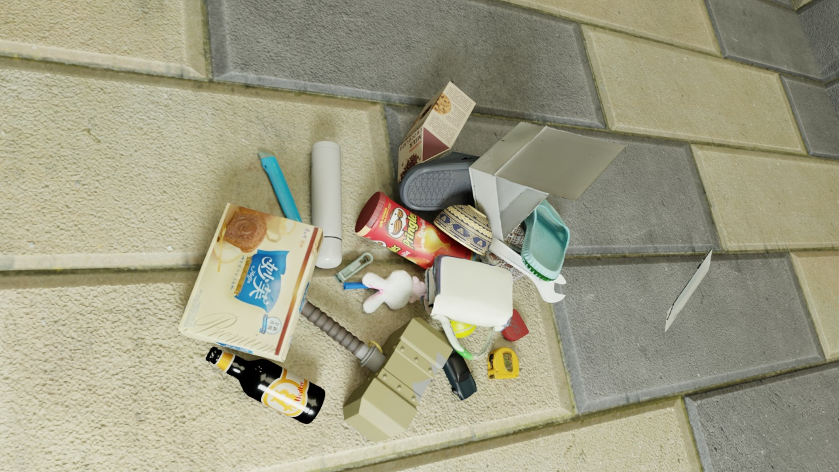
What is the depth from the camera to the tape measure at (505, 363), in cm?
114.3
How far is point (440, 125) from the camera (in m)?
1.150
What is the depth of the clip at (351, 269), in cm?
104.8
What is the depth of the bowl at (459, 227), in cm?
109.9
